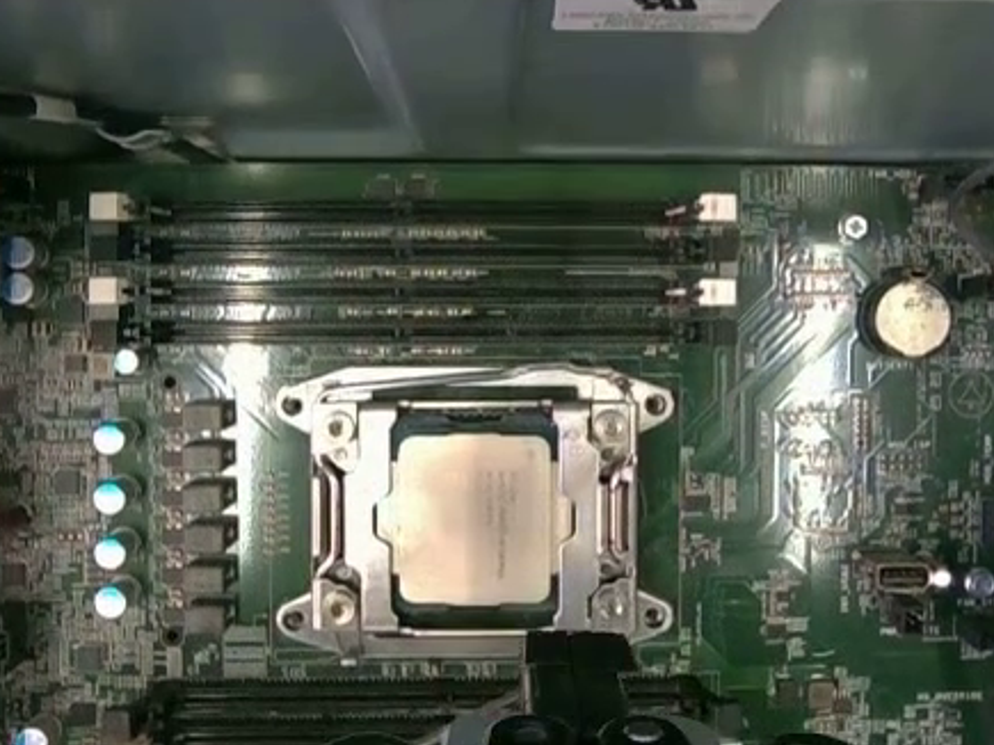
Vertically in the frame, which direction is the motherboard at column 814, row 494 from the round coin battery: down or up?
Down.
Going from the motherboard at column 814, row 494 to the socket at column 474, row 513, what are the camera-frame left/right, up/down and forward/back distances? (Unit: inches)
4 inches left; 0 inches down; 0 inches back.
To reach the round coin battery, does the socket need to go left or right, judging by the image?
Right.
